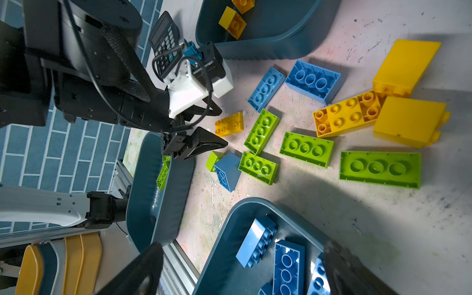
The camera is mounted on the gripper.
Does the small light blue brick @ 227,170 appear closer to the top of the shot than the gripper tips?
Yes.
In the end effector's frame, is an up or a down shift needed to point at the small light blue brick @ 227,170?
The gripper should go down.
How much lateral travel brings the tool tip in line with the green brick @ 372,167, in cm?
My estimate is 14.0 centimeters right.
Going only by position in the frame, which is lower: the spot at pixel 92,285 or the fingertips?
The spot at pixel 92,285 is lower in the frame.
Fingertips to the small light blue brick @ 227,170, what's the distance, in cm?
It measures 17.7 centimeters.
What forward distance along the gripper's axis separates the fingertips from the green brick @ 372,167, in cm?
Approx. 8.5 centimeters.
